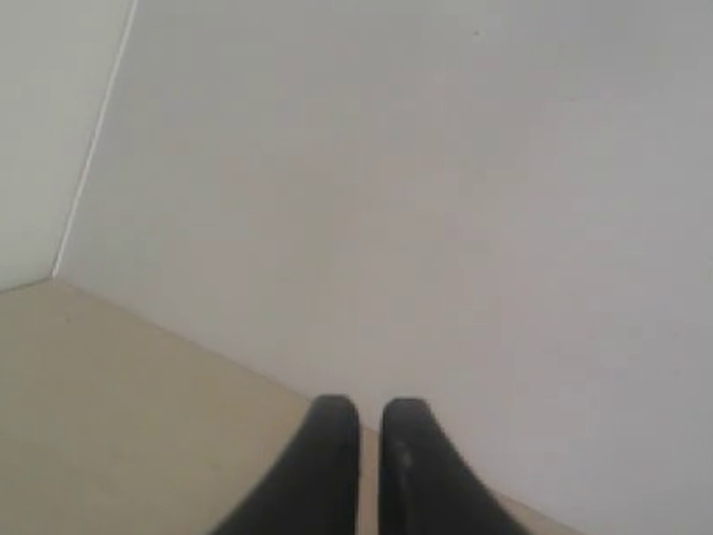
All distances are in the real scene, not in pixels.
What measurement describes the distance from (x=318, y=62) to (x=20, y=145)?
204mm

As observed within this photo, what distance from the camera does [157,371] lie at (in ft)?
2.151

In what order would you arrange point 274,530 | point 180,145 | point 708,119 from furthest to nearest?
point 180,145 > point 708,119 > point 274,530

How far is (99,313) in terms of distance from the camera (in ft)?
2.326

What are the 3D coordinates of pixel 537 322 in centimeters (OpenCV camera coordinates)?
(12.6, 3.8, 59.9)

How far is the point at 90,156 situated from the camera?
66.3 centimetres

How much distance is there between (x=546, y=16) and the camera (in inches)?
21.08

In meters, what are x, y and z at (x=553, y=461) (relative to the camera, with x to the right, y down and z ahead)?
(0.143, 0.141, 0.631)

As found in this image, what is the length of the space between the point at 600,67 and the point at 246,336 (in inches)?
12.95

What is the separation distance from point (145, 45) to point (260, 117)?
97mm

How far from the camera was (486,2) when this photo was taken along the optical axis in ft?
1.784

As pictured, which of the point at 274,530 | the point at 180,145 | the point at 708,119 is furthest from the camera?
the point at 180,145

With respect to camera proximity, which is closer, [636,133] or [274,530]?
[274,530]

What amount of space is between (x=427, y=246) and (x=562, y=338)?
0.369ft

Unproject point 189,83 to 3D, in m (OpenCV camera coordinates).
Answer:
(-0.118, -0.130, 0.621)

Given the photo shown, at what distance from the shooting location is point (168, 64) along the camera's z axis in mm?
621

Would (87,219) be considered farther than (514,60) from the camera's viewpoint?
Yes

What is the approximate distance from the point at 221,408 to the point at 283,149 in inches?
7.63

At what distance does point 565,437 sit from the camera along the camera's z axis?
62.1cm

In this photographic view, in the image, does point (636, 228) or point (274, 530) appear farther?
point (636, 228)

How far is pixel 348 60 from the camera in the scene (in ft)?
1.908

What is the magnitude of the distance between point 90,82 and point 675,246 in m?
0.411

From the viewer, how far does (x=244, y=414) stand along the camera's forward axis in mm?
643
